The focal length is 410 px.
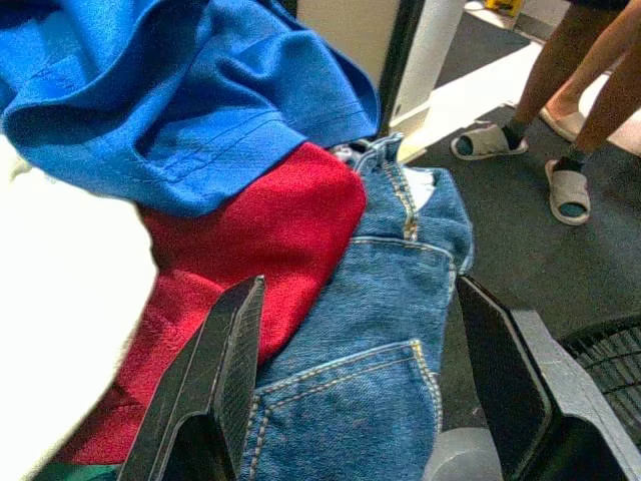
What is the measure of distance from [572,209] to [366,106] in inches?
40.55

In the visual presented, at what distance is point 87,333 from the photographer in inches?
4.09

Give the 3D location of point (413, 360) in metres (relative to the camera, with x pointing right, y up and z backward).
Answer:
(0.044, -0.059, -0.189)

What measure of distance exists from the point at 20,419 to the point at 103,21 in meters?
0.113

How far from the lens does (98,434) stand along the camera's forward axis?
0.114 metres

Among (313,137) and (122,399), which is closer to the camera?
(122,399)

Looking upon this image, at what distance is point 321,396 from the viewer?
0.152 meters

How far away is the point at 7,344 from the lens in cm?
10.0

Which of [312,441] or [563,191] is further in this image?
[563,191]

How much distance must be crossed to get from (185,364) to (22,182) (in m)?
0.082

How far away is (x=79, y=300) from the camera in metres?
0.105

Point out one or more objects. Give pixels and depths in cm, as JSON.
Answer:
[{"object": "red garment", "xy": [266, 226], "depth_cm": 14.3}, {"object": "blue jeans", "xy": [387, 302], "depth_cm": 18.6}]

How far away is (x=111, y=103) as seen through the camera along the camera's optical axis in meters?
0.112

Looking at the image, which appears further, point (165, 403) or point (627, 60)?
point (627, 60)

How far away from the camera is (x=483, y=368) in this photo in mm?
92

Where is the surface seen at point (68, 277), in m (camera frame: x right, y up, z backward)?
(-0.067, -0.011, -0.106)

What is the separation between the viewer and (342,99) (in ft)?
0.640

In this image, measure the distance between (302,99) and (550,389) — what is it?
154 millimetres
